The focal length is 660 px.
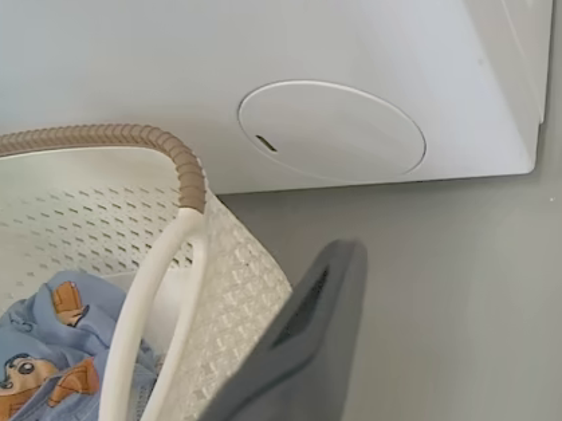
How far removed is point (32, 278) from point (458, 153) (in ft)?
1.085

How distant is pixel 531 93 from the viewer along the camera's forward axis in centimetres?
35.3

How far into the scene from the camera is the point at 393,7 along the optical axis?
274 mm

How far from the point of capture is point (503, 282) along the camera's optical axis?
14.57 inches

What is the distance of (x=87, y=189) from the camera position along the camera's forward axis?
1.483 ft

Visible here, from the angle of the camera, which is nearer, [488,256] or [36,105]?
[488,256]

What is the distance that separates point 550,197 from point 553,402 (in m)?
0.120

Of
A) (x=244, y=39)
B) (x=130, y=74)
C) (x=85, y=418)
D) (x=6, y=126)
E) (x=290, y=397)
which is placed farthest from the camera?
(x=6, y=126)

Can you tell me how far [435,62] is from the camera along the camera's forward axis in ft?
0.990

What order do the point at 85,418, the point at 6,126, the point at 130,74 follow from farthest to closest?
1. the point at 6,126
2. the point at 85,418
3. the point at 130,74

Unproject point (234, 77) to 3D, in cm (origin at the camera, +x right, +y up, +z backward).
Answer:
(-2.3, 7.0, -35.5)

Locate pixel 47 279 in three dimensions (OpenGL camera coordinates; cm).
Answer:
(-16.3, -4.8, -54.8)

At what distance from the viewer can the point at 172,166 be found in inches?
14.89

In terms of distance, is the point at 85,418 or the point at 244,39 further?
the point at 85,418

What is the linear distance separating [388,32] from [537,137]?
13.1 cm

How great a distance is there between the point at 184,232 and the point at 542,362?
194 mm

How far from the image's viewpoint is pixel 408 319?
395mm

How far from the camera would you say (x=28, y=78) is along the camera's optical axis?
40.6cm

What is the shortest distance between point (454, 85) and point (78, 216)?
0.909ft

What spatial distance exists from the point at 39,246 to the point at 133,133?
0.178 metres

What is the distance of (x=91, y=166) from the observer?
427 millimetres

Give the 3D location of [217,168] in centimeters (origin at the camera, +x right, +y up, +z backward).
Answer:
(-3.9, 2.9, -46.3)

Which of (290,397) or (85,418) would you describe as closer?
(290,397)
